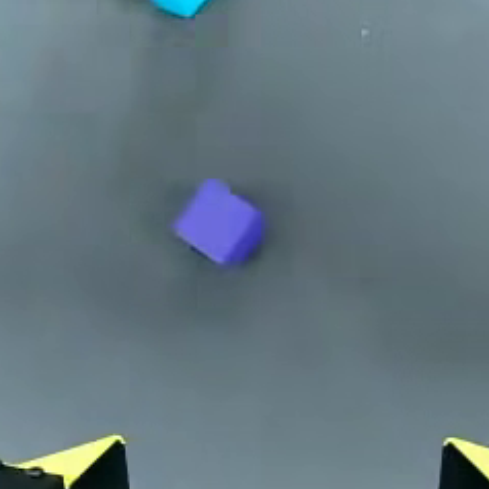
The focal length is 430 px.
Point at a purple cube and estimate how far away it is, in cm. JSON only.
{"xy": [222, 224], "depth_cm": 19.2}
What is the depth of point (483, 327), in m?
0.200
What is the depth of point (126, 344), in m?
0.231
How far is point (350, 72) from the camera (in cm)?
21.2
